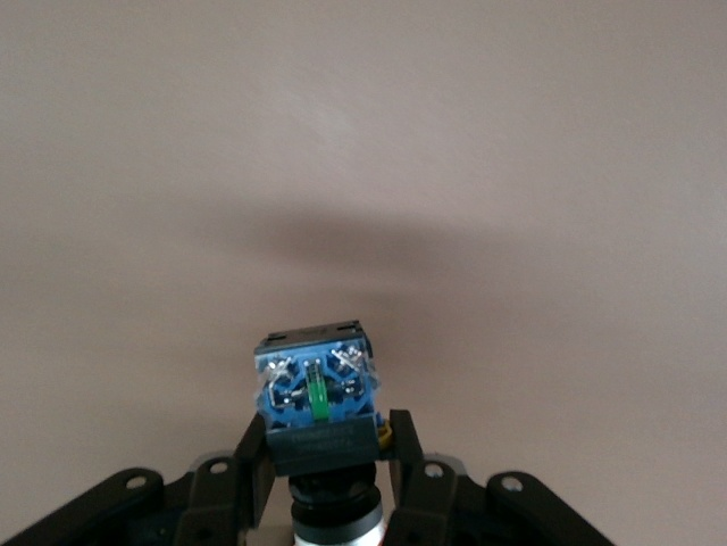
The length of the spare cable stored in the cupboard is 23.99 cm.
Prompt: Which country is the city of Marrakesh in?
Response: Morocco

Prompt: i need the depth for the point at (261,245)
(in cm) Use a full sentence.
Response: The point at (261,245) appears at a camera distance of 30.5 centimeters.

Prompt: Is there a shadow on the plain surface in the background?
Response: Yes, there is a soft dark shadow on the surface.

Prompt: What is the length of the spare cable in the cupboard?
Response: The spare cable is 23.99 cm long.

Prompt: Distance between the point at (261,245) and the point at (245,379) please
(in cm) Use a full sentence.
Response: The segment joining the point at (261,245) and the point at (245,379) has a length of 10.2 centimeters.

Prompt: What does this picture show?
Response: Black gripper fingers are around a small device with a blue see-through housing and a green strip, in front of a plain pinkish-beige surface.

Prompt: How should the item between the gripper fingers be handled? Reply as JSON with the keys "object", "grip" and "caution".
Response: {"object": "blue see-through part with a black collar below it", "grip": "hold it firmly but gently by its solid sides", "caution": "avoid squeezing the clear plastic or dropping it"}

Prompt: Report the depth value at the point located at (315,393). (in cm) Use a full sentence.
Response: From the viewpoint of this photo, the point located at (315,393) is 13.2 centimeters away.

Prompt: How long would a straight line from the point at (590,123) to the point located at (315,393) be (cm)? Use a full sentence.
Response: In the real scene, the point at (590,123) and the point located at (315,393) are separated by 26.6 centimeters, point to point.

